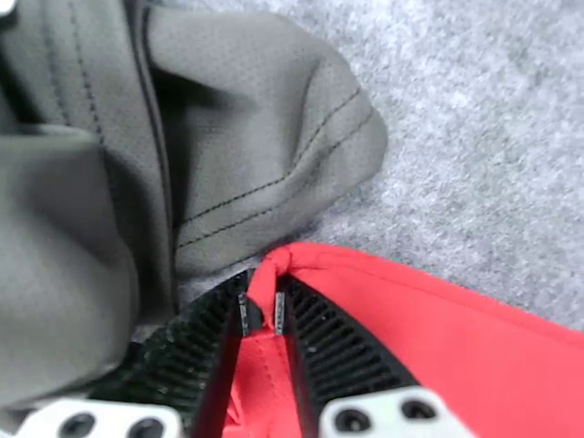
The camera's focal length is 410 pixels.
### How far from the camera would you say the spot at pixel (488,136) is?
About 11.3 cm

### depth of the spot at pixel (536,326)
About 12.4 cm

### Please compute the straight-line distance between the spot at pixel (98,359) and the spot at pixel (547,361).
About 12.8 cm

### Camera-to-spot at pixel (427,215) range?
About 11.8 cm

